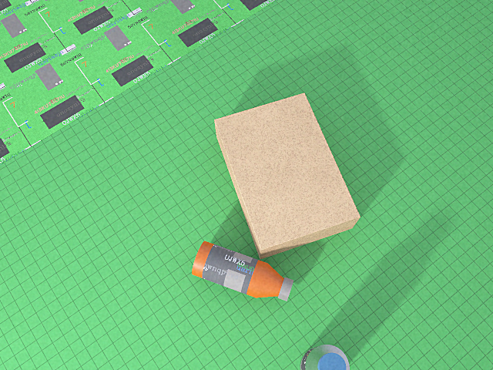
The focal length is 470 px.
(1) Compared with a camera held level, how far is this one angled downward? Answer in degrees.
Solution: 68
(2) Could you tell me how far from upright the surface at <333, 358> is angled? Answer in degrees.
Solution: 90
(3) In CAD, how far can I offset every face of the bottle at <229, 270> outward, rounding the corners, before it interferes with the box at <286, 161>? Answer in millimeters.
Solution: 7
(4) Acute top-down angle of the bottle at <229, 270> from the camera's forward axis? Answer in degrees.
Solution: 69
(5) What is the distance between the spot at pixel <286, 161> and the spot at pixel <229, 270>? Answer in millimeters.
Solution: 176
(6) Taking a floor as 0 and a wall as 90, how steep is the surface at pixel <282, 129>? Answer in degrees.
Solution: 0
